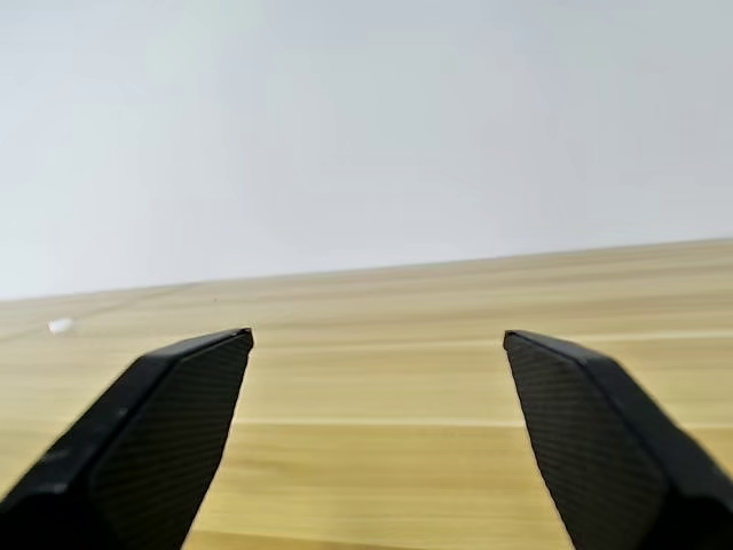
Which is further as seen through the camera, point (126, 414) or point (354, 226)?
point (354, 226)

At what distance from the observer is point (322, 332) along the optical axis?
1.187 feet

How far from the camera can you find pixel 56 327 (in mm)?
509

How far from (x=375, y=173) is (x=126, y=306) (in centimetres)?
45.7

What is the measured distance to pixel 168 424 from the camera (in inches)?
2.46

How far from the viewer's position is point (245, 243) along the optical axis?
60.7 cm

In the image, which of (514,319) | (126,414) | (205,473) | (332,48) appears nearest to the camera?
(126,414)

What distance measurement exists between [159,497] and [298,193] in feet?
1.805

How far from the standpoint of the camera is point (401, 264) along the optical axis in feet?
1.887

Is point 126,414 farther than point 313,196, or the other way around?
point 313,196

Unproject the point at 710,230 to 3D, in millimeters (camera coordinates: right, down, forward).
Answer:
(488, -90, 492)

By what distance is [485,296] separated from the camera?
0.407 m

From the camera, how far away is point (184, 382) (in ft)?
0.222

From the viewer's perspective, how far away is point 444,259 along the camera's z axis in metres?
0.562

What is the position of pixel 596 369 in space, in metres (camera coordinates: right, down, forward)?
(0.042, 0.014, 0.065)

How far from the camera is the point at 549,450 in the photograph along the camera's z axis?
7.7 centimetres

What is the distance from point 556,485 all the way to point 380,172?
51.8 centimetres

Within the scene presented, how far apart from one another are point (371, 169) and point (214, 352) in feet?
1.655

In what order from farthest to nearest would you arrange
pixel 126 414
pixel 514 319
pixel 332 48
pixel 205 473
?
pixel 332 48, pixel 514 319, pixel 205 473, pixel 126 414

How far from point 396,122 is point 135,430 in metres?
0.540

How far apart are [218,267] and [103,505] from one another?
0.635 metres

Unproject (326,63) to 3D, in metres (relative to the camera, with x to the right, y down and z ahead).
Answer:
(-0.063, -0.333, 0.503)
